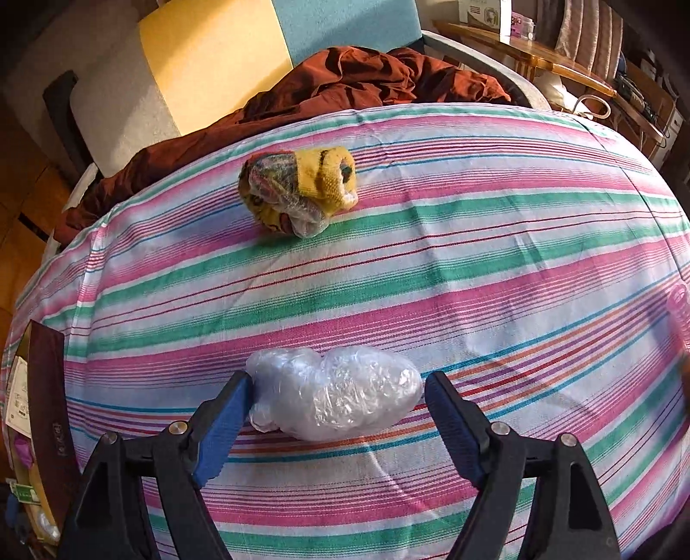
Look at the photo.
Question: Depth-wise, which is further back, the surface at column 203, row 391 or the surface at column 517, row 144?
Answer: The surface at column 517, row 144 is the more distant one.

Question: I need to know: is the surface at column 488, row 234 over 7.1 cm from the camera? (Y/N)
Answer: Y

Question: Compute the depth of the surface at column 487, row 215 in camera coordinates. I need it in centimetres.
Answer: 15.3 cm or so.

